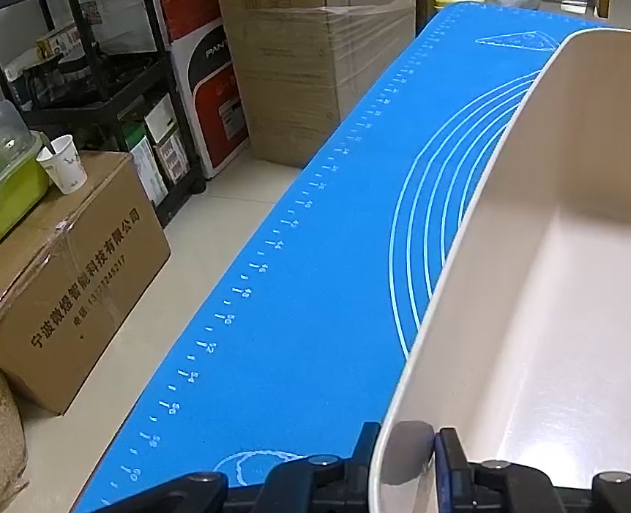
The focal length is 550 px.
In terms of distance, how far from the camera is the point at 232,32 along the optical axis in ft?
3.211

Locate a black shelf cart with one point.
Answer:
(75, 71)

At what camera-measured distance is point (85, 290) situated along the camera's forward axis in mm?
827

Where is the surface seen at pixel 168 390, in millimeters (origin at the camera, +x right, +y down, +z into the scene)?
(-76, 65, 264)

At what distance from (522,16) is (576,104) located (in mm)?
351

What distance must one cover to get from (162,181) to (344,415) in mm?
900

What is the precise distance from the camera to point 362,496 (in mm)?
93

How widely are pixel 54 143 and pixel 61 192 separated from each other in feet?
0.270

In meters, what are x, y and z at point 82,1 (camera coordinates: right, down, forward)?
(-0.483, -0.510, 0.942)

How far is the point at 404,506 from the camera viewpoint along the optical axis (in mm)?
111

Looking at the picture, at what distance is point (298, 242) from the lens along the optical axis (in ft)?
1.062

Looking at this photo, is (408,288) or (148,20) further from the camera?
(148,20)

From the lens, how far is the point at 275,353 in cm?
26.9

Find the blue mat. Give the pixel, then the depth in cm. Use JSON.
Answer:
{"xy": [295, 298], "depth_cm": 29.3}

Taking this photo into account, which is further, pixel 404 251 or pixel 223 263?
pixel 223 263

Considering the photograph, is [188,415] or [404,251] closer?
[188,415]

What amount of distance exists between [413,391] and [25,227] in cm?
83.5

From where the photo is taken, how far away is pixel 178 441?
0.793 ft

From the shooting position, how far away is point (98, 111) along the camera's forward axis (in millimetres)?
859
